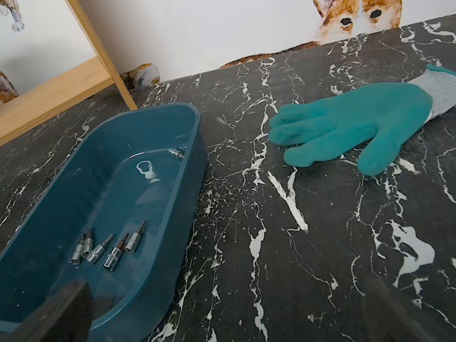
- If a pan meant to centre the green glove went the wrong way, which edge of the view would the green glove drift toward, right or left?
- right
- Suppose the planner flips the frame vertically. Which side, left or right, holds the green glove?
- right
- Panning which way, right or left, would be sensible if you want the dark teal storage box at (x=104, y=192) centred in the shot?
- left
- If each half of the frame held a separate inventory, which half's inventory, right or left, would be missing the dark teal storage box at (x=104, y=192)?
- right
